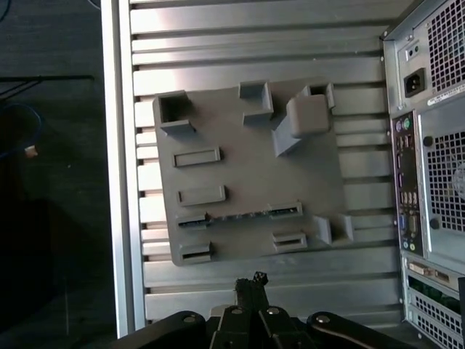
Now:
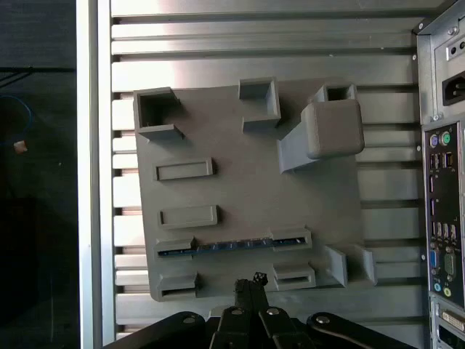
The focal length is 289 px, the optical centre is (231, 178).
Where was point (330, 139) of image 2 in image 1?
[307, 122]
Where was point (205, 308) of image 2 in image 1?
[218, 271]
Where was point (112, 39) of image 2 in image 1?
[132, 52]
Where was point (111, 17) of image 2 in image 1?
[131, 34]
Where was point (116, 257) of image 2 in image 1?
[142, 231]
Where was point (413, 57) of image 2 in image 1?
[381, 58]
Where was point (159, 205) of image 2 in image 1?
[177, 186]
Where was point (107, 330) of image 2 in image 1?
[137, 293]
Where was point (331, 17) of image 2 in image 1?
[313, 27]
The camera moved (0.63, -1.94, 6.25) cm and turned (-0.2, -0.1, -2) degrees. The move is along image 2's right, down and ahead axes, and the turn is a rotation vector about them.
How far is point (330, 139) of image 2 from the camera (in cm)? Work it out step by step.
In image 1: (307, 122)
Lens distortion: small
With the camera's turn undone = (307, 122) rotated by (0.2, 0.1, 2) degrees = (310, 124)
Shift in x = 310 - 330 = -20 px
Pixels from centre = 310 - 231 = 79 px
Depth = (focal length × move right - pixels from centre × move ahead) / shift = (289 × 0.63 - 79 × 6.25) / (-20) = (182.07 - 493.75) / (-20) = -311.68 / (-20) = 15.6 cm
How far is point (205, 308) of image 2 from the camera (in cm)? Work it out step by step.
In image 1: (218, 271)
Lens distortion: small
With the camera's turn undone = (218, 271) rotated by (0.2, 0.1, 2) degrees = (215, 269)
Shift in y = 269 - 308 = -39 px
Pixels from centre = 269 - 178 = 91 px
Depth = (focal length × move down - pixels from centre × move ahead) / shift = (289 × (-1.94) - 91 × 6.25) / (-39) = (-560.66 - 568.75) / (-39) = -1129.41 / (-39) = 29.0 cm
